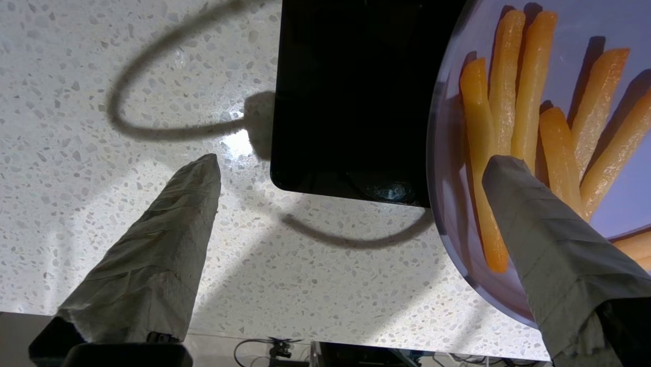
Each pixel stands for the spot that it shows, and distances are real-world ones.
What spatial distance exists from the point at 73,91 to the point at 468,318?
22.9cm

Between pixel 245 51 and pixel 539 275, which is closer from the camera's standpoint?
pixel 539 275

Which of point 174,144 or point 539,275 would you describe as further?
point 174,144

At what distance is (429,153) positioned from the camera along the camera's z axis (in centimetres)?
12.8

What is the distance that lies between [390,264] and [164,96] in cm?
13.6

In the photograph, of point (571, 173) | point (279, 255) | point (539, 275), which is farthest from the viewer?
point (279, 255)

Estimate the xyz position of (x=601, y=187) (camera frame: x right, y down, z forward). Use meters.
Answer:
(0.116, 0.002, 0.147)

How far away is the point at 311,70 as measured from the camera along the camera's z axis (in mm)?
142

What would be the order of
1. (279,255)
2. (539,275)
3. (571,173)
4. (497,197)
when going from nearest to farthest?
1. (539,275)
2. (497,197)
3. (571,173)
4. (279,255)

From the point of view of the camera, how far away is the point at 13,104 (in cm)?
15.1

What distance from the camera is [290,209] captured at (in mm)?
172

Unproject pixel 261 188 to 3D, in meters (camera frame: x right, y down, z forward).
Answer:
(-0.031, 0.002, 0.167)

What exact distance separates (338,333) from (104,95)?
17.2cm

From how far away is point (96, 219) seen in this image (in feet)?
0.570

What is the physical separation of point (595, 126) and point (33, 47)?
0.750ft

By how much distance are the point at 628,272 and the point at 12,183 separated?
23.4 cm

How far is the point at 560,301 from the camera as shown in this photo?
0.258 feet

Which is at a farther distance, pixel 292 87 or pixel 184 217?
pixel 292 87

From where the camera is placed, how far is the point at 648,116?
0.448 ft

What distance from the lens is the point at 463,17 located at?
0.356 feet

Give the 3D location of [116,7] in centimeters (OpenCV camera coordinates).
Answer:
(-8.2, -6.9, 13.6)

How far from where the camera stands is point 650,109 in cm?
13.6

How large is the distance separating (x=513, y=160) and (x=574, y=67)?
0.054 meters
